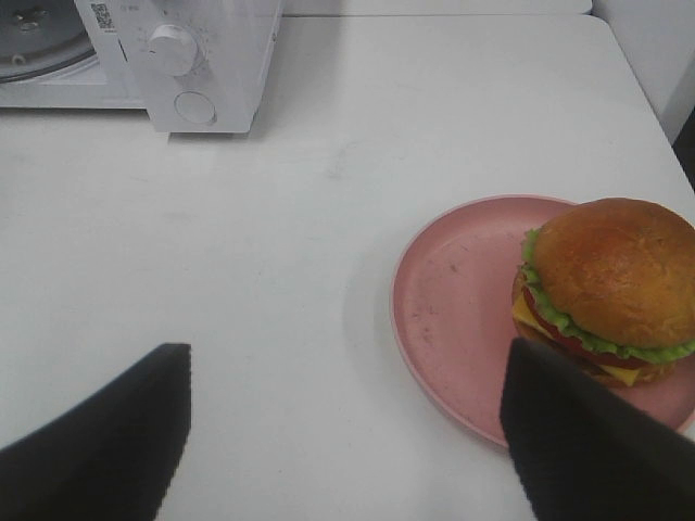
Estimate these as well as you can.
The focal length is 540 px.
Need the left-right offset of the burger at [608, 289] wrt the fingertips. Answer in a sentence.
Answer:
Seen from the wrist camera, the burger at [608, 289] is offset from the fingertips by 15.0 cm right.
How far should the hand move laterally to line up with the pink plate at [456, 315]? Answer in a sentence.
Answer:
Relative to the jaws, the side-to-side position of the pink plate at [456, 315] is 8.4 cm right.
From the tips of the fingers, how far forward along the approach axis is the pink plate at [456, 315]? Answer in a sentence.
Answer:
Along the gripper's pointing direction, the pink plate at [456, 315] lies ahead of the fingertips by 24.5 cm.
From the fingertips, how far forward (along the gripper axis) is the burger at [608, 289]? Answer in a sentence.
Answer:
Projected onto the approach axis, the distance from the fingertips to the burger at [608, 289] comes to 17.1 cm.
